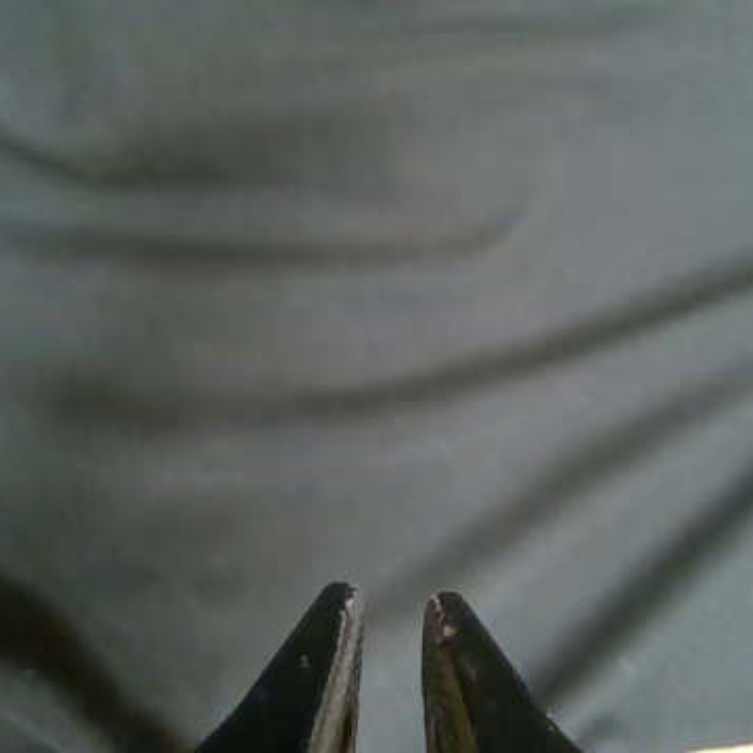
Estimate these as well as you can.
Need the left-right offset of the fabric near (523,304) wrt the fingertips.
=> Right by 3.9cm.
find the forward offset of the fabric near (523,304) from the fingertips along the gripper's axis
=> About 12.9cm.
